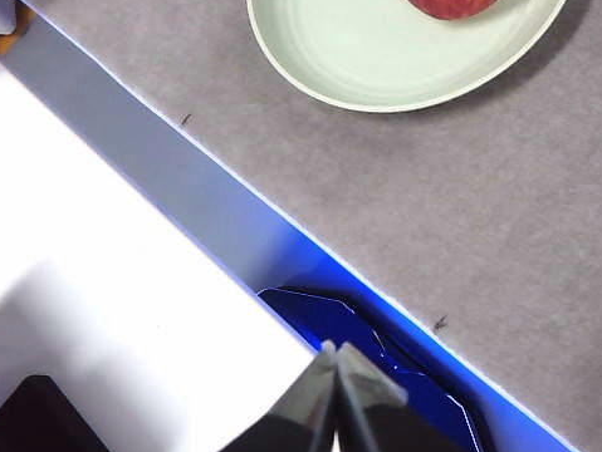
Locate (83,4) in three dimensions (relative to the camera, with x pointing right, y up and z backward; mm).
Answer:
(-166, 169, -457)

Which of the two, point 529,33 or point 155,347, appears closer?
point 529,33

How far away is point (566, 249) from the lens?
11.52 inches

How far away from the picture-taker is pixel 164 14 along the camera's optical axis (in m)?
0.428

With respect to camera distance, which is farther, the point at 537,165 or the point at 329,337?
the point at 329,337

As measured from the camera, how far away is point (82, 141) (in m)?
0.426

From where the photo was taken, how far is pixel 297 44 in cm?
38.0

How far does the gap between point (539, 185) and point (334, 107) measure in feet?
0.441

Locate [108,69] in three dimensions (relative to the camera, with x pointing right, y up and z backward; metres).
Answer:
(-0.139, 0.114, -0.431)

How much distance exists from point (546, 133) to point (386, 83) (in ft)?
0.324

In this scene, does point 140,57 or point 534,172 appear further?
point 140,57

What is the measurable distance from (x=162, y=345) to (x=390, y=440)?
0.966 feet

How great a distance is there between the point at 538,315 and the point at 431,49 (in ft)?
0.561

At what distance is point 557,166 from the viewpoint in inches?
12.03

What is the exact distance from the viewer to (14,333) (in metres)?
0.402

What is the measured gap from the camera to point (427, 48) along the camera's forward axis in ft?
1.141

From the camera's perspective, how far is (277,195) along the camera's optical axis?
1.181 ft

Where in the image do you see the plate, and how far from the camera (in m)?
(353,29), 0.370 m
